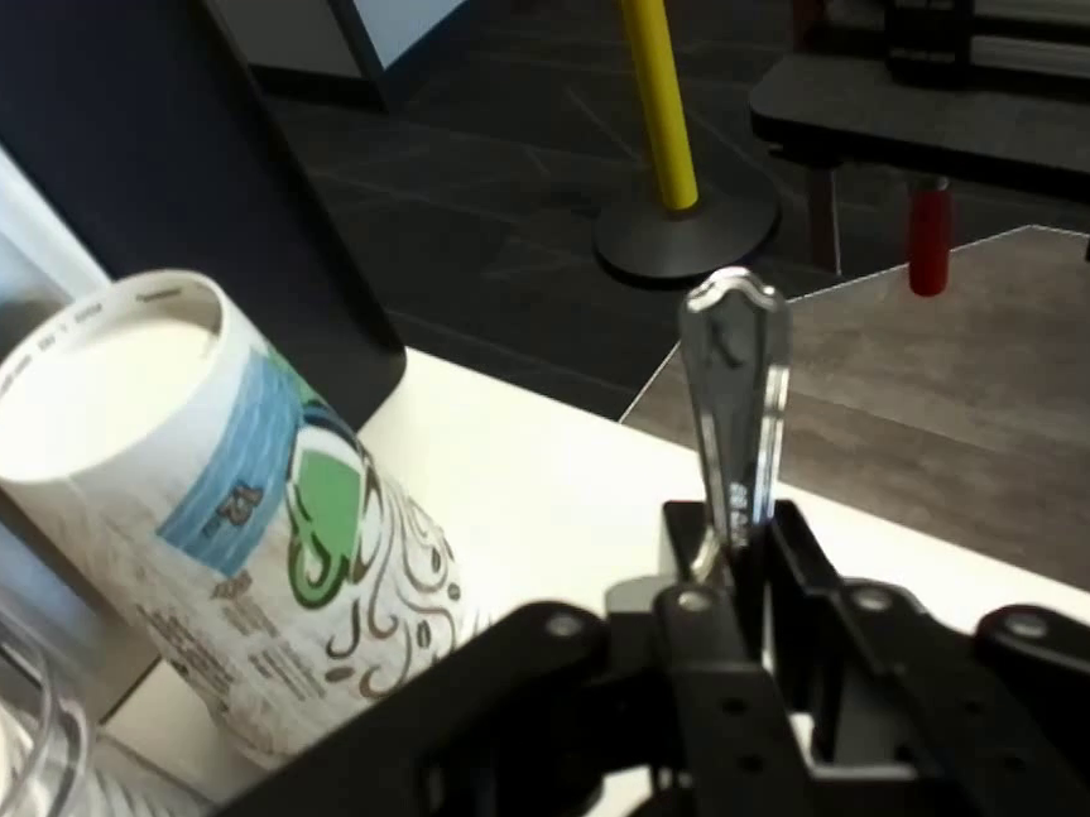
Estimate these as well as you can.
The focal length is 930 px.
Measured across, the silvery handle at pixel (736,368) comes to 1.6 centimeters.
Lengthwise, the silvery handle at pixel (736,368) comes in at around 5.0 centimeters.
From the viewpoint of this photo, the upturned cup at pixel (298,506) is 20.7 centimeters away.
